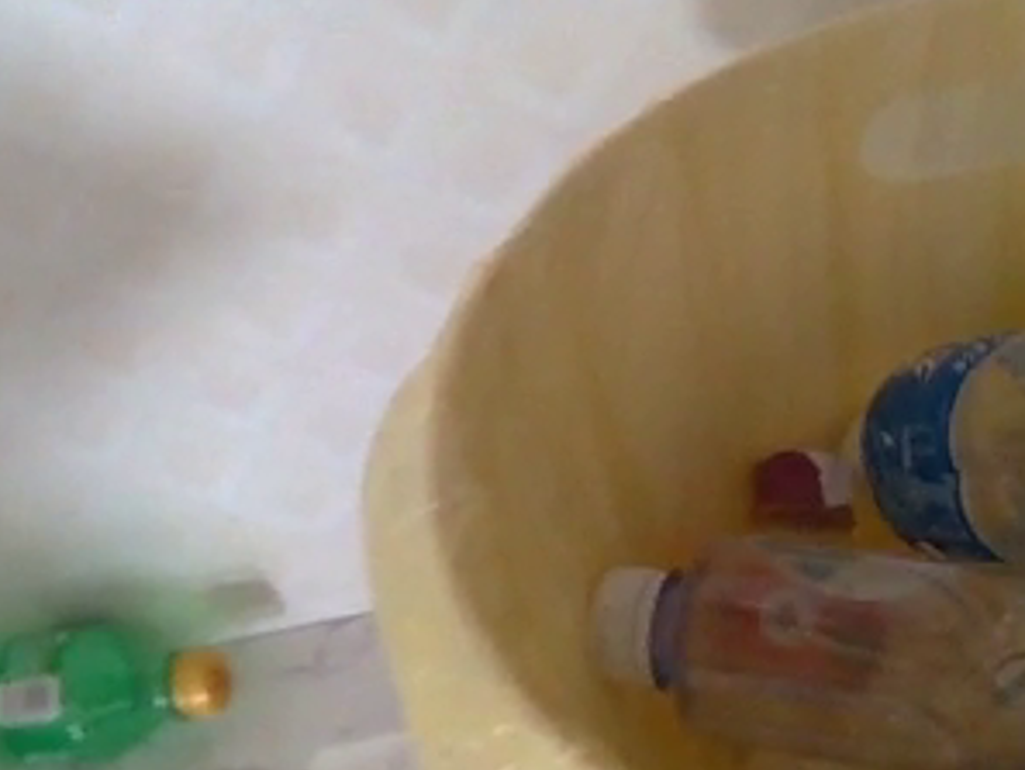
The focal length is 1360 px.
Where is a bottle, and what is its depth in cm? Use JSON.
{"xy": [70, 692], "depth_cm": 59.1}
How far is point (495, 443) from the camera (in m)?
0.30
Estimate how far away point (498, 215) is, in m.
0.49
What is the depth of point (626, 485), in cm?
36.9
